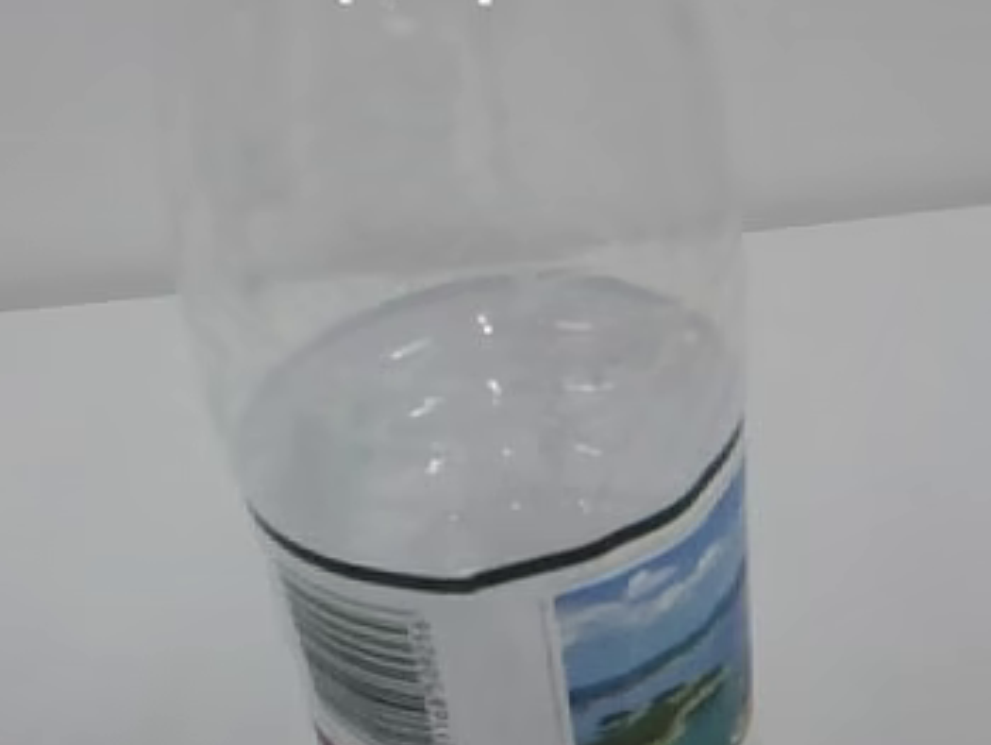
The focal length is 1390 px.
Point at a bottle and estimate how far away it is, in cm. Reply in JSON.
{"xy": [462, 239], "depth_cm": 46.9}
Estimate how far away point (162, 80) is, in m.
0.441
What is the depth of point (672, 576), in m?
0.155
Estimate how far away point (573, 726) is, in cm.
16.2
